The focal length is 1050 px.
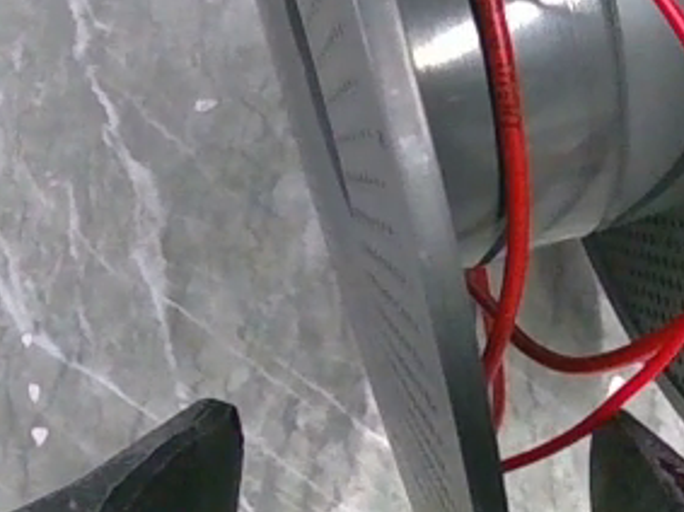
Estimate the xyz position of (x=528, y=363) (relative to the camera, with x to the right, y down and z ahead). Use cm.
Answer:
(4.8, 2.8, 26.4)

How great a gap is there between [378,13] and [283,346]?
0.565 feet

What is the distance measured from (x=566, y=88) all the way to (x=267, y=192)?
0.427 ft

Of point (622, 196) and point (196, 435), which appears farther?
point (622, 196)

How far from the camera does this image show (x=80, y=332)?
0.27 meters

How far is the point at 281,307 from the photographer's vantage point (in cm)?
26.9

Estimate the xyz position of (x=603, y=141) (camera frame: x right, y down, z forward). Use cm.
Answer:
(4.2, -1.8, 16.4)

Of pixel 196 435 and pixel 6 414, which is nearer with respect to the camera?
pixel 196 435

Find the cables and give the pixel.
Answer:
(511, 126)

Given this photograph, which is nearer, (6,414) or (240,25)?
(6,414)

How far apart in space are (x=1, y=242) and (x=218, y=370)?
64 mm

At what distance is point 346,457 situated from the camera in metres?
0.26

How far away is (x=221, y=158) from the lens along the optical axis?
0.912ft

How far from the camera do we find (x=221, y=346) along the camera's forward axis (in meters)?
0.27

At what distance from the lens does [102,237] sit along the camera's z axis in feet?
0.90

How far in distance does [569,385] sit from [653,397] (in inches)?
0.87

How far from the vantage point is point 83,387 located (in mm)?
266

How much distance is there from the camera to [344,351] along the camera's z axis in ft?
0.87
